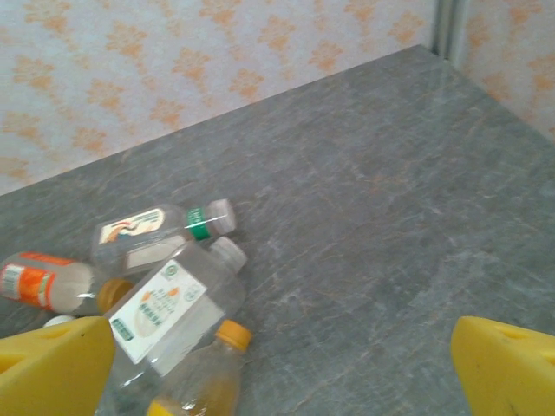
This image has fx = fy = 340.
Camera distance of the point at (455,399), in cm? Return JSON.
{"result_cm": 26.8}
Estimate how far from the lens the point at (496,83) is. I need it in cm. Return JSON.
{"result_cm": 51.1}
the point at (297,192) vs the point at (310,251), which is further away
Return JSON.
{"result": "point at (297,192)"}
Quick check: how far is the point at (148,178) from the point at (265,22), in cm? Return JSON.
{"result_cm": 29.9}
